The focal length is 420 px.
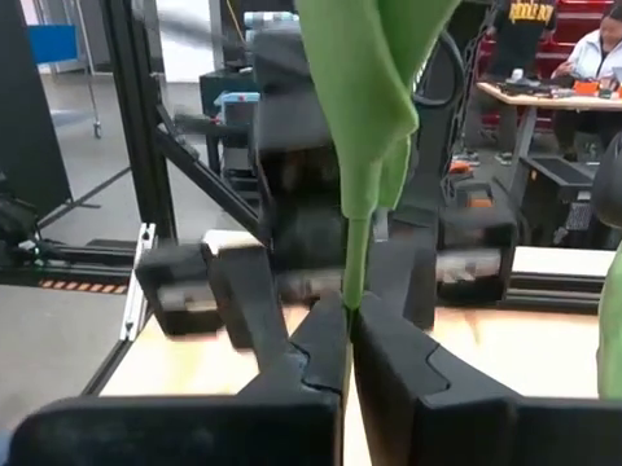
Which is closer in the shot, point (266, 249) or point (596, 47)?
point (266, 249)

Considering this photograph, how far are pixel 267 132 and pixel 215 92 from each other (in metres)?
2.519

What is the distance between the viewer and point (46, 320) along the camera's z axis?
179.2cm

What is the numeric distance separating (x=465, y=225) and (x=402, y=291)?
0.053 metres

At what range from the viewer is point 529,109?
2721 millimetres

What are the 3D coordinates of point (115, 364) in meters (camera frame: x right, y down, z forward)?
(-0.223, 0.150, 0.477)

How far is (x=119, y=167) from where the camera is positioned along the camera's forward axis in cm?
345.3

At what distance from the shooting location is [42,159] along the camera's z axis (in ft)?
8.556

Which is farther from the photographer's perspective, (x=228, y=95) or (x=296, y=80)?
(x=228, y=95)

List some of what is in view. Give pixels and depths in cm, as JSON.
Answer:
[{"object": "green stem", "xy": [351, 288], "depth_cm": 9.9}, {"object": "broad leaf", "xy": [368, 78], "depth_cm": 8.0}]

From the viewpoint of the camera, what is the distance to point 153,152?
51.3 centimetres

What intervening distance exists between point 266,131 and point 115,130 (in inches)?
180.74

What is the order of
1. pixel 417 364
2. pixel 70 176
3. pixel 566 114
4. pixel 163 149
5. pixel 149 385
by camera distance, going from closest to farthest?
1. pixel 417 364
2. pixel 149 385
3. pixel 163 149
4. pixel 566 114
5. pixel 70 176

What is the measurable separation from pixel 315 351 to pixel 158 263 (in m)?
0.148

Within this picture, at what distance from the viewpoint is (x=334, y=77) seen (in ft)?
0.272

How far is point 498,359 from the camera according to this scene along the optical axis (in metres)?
0.491

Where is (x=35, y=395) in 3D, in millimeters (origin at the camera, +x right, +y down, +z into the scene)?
(-954, 563, 1437)

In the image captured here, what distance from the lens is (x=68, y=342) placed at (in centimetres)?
167.1
